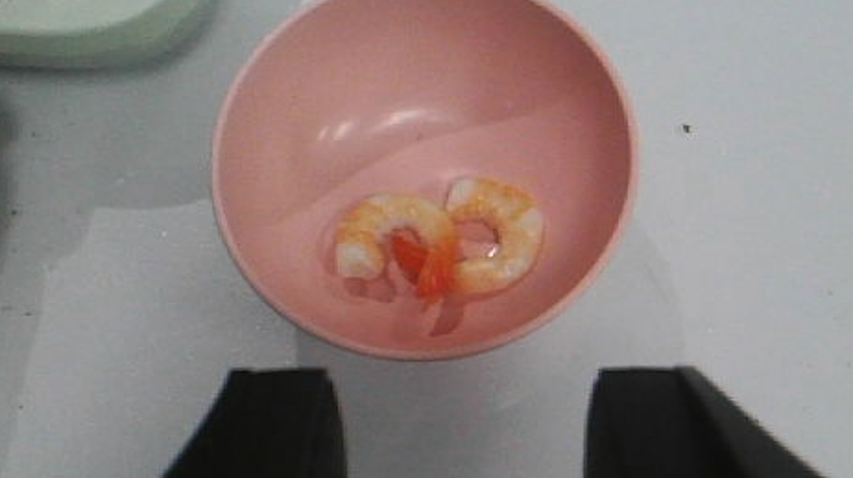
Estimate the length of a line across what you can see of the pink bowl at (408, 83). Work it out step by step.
Physical span: about 13.3 cm
Edge pixels: (213, 166), (636, 166)
Apparent span = 636 - 213 = 423 px
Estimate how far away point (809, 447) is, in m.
0.306
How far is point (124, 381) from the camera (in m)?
0.324
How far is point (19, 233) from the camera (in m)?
0.347
